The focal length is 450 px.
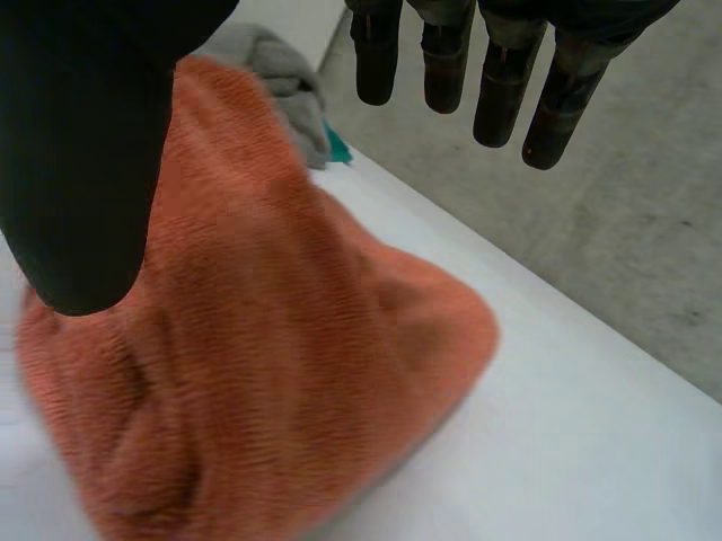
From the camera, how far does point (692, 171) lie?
56.8 cm

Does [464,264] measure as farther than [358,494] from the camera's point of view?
Yes

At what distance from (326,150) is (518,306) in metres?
0.297

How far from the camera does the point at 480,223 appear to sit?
0.739 metres

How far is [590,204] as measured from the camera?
0.640 metres

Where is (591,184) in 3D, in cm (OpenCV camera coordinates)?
(33.9, -12.0, 63.8)

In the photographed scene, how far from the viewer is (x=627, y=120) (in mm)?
608

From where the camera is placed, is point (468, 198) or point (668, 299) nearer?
point (668, 299)

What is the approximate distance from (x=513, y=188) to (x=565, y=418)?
1.544 feet

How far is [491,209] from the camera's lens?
2.384 ft

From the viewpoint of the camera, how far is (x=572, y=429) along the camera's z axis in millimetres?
298

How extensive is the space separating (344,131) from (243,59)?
42.6 centimetres

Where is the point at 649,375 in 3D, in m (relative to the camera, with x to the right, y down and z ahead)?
(0.336, 0.125, 0.506)

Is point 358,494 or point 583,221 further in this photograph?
point 583,221

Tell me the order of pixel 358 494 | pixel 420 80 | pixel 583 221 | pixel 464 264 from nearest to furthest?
pixel 358 494 < pixel 464 264 < pixel 583 221 < pixel 420 80

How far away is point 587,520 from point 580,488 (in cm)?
2.2

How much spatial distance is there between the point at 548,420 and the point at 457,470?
0.371 feet

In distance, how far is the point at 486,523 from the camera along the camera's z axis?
19.1cm

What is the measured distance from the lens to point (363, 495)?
0.574ft

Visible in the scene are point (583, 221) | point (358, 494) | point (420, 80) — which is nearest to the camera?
point (358, 494)

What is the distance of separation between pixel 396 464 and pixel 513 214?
1.922 ft

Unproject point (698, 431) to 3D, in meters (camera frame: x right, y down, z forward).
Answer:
(0.326, 0.157, 0.419)

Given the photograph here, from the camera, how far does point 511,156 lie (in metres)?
0.704
